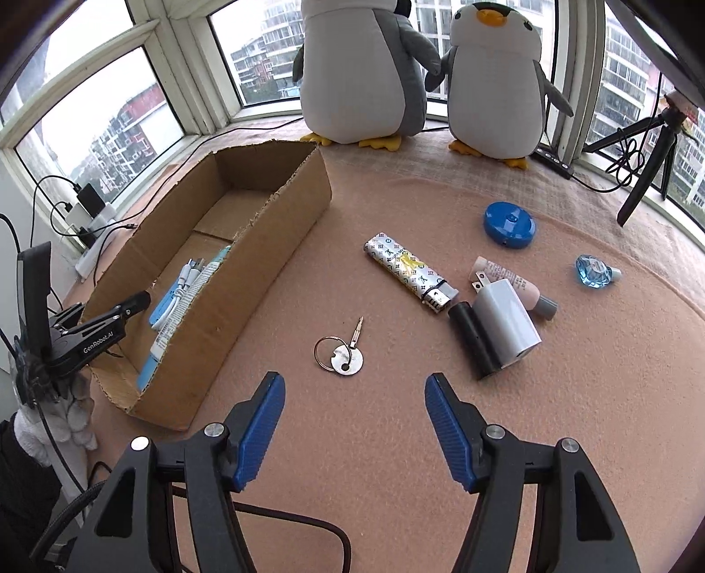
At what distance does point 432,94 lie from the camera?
329 mm

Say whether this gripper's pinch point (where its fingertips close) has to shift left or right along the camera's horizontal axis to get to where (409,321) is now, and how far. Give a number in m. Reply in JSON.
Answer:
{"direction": "right", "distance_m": 0.037}

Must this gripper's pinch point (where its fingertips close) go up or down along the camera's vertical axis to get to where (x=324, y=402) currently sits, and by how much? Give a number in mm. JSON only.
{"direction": "down", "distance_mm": 25}

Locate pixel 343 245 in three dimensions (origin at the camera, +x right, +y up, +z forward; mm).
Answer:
(-9, 52, 229)

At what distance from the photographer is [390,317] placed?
0.19 m

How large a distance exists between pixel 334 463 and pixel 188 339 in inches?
4.63

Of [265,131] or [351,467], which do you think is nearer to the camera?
[351,467]

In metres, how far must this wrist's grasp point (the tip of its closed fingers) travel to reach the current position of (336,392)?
0.05

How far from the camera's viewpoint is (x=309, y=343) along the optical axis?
18.9 cm

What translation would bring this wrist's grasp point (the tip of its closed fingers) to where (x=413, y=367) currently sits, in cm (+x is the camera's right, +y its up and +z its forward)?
(3.7, -0.3, 4.0)

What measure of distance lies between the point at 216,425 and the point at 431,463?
0.405ft

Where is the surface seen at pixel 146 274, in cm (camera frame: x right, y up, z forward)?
(-23.2, 3.6, 23.8)

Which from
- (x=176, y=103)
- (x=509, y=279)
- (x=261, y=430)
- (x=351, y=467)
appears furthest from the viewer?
(x=176, y=103)

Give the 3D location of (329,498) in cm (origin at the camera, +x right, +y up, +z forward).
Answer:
(-1.5, -11.7, 13.5)

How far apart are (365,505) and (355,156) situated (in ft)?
1.17

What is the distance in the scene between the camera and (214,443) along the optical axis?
2.60 inches

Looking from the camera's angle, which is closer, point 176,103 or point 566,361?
point 566,361

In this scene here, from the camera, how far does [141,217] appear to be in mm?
353

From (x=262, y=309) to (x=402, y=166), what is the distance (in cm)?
22.1

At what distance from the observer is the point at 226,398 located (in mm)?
177

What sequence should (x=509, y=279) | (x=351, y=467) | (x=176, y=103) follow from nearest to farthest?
(x=351, y=467)
(x=509, y=279)
(x=176, y=103)

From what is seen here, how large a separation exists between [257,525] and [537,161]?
0.48 meters

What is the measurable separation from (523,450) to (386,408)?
0.344ft

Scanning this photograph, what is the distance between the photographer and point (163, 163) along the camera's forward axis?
440mm

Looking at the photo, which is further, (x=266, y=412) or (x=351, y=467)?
(x=351, y=467)

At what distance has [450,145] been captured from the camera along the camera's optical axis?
0.29m

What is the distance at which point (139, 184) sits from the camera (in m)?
0.41
